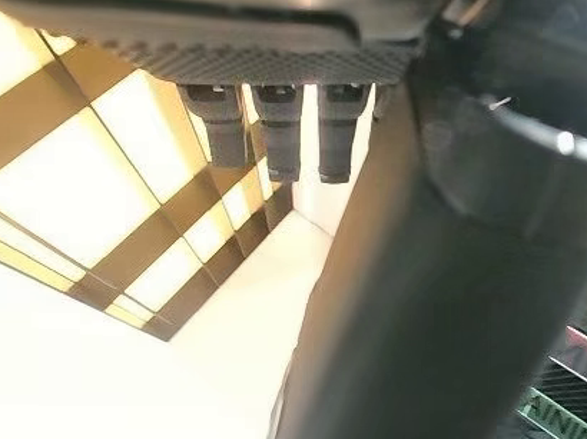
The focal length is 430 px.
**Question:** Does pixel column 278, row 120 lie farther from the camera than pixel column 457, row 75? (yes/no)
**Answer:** Yes

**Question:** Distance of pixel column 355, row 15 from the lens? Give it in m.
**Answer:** 0.05 m

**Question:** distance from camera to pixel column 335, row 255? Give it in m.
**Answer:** 0.07 m

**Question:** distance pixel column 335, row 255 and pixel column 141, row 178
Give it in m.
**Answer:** 1.07 m

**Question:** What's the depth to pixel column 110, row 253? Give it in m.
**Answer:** 1.17 m

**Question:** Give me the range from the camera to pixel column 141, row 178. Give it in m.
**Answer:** 1.07 m

